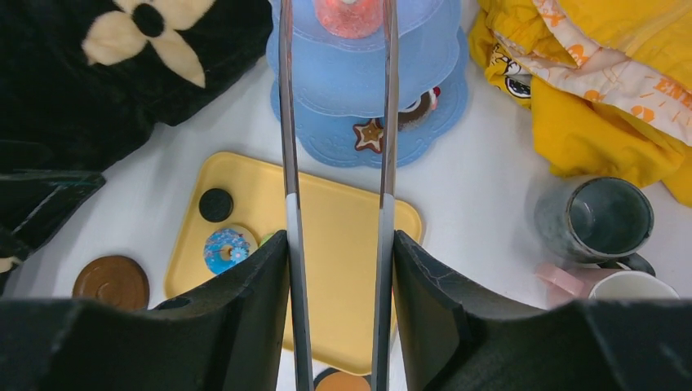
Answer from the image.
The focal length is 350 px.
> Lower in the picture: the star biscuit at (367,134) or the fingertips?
the fingertips
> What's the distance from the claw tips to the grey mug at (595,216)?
approx. 39.5 centimetres
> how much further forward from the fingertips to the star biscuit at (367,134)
approx. 26.6 centimetres
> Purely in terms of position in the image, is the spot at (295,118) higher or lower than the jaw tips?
higher
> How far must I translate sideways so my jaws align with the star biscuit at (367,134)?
3.1 centimetres right
